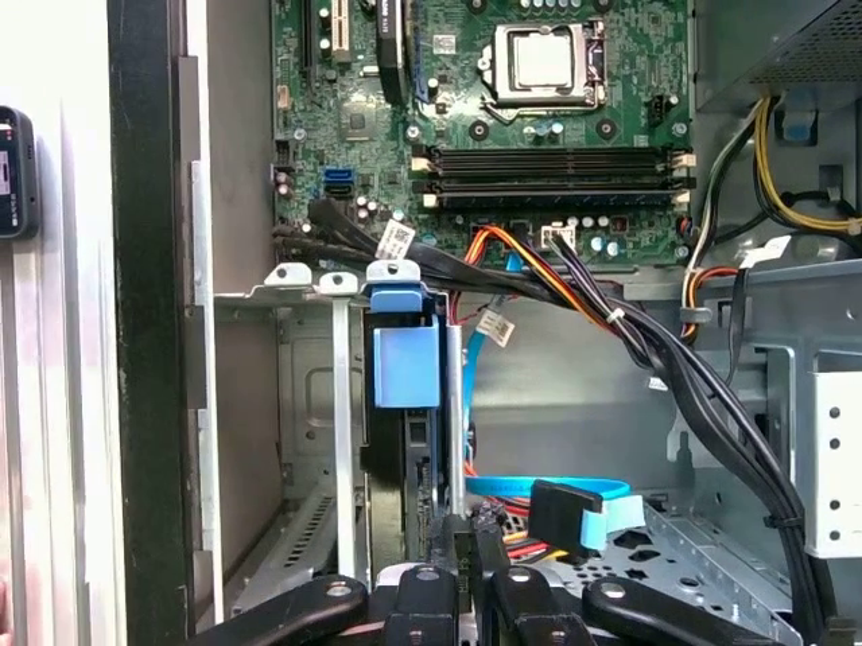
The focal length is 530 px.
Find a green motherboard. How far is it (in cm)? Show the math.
Pixel: (609, 59)
Endpoints: (275, 134), (690, 134)
Size in pixels = 690 - 275 = 415 px
True size ≈ 24.4 cm
Distance from the camera = focal length * true size / size in pixels = 530 * 24.4 / 415 = 31.2 cm
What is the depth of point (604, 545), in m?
0.114
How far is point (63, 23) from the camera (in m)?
0.325
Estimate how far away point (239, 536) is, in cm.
22.8
